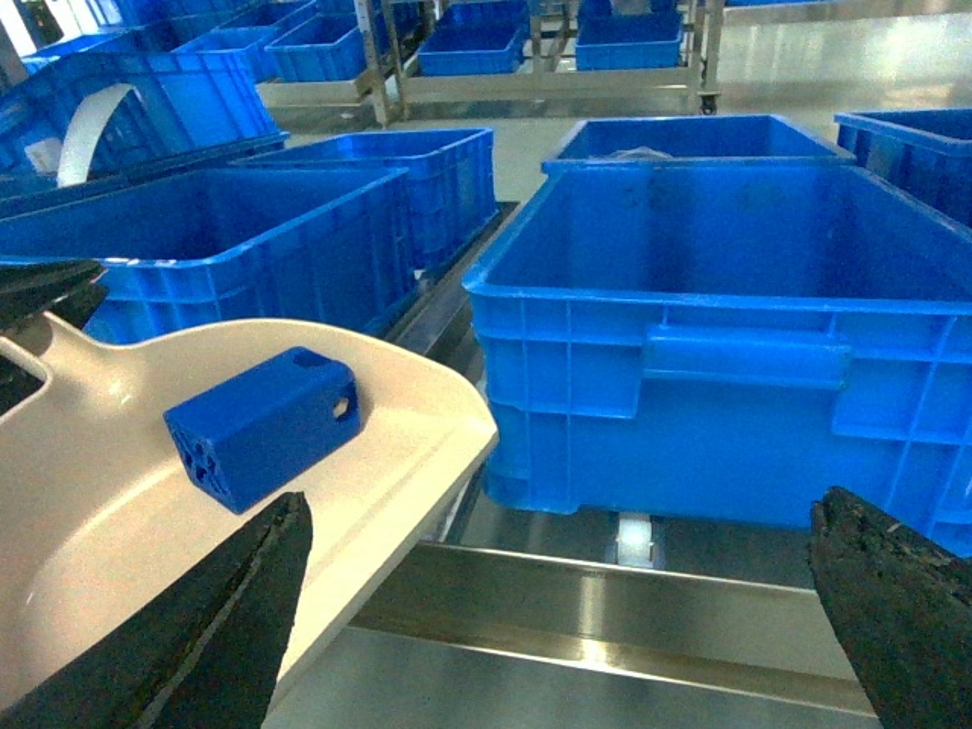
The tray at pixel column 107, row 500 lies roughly 28 cm from the fingertips.
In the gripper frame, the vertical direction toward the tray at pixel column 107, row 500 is down.
